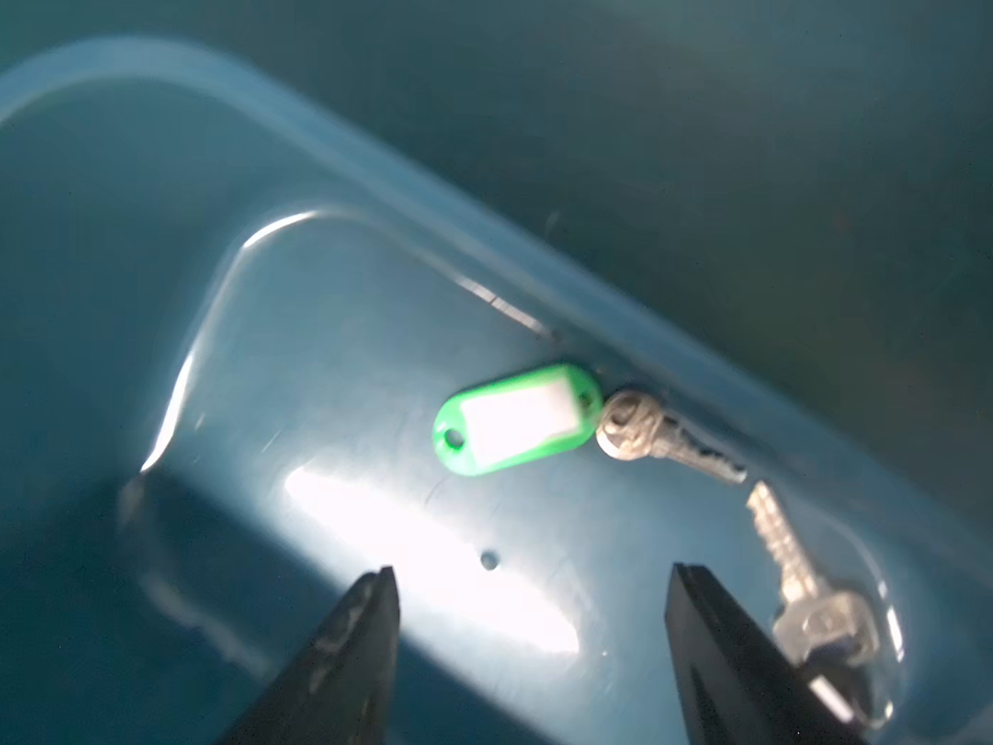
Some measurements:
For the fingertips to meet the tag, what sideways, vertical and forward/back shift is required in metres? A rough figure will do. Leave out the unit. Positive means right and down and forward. [-0.01, -0.01, 0.05]
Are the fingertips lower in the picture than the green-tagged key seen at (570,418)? Yes.
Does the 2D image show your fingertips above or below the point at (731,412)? Below.
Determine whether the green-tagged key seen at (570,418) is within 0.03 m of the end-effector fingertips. No.
